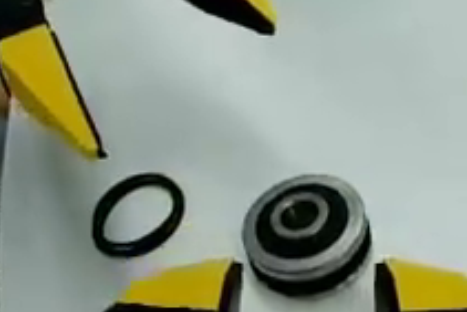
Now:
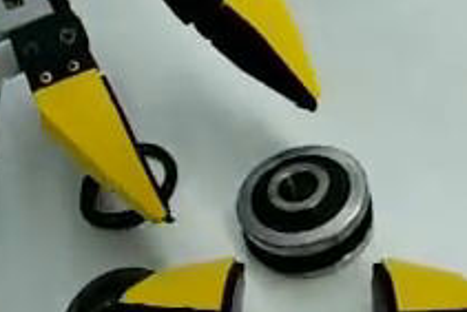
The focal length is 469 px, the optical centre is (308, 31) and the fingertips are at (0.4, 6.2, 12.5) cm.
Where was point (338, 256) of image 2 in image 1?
[339, 279]
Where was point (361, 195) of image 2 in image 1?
[359, 220]
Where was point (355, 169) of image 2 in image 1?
[352, 196]
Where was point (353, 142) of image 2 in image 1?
[348, 164]
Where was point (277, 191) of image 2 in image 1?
[280, 219]
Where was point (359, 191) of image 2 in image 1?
[357, 216]
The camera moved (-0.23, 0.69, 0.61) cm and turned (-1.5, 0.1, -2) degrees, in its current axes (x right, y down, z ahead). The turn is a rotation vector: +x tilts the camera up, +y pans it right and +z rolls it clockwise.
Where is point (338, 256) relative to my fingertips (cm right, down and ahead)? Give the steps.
Match in image 1: (339, 279)
Lens distortion: too large to triangulate
Estimated depth ≈ 12.8 cm
Right of the camera ≈ 0.9 cm
Down from the camera ≈ 6.7 cm
Offset = (right, down, depth) - fingertips = (0.9, 6.7, 12.8) - (0.4, 6.2, 12.5) = (0.5, 0.5, 0.3) cm
Would the fingertips close on that exact spot? yes
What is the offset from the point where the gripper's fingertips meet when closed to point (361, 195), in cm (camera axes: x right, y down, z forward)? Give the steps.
Match in image 1: (359, 220)
Lens distortion: too large to triangulate
Estimated depth ≈ 13.4 cm
Right of the camera ≈ 1.6 cm
Down from the camera ≈ 4.9 cm
Offset = (right, down, depth) - fingertips = (1.6, 4.9, 13.4) - (0.4, 6.2, 12.5) = (1.2, -1.3, 0.9) cm
Would the fingertips close on that exact spot? maybe
